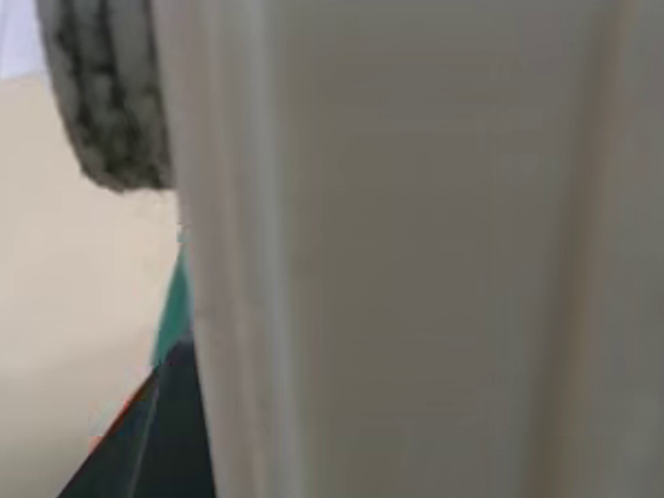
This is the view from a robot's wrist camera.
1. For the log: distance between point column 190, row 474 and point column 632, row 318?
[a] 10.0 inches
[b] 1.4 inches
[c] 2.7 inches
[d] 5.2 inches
b
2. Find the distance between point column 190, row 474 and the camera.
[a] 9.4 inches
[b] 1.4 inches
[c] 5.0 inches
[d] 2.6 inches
d
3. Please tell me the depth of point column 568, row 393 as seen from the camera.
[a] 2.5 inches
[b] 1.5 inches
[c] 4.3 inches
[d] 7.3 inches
a
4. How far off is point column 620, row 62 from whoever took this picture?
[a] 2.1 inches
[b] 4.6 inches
a
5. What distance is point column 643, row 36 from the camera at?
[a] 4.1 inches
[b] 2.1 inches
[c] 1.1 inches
b
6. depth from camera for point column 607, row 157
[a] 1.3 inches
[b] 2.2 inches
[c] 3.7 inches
b
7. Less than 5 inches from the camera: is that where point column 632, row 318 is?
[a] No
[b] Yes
b
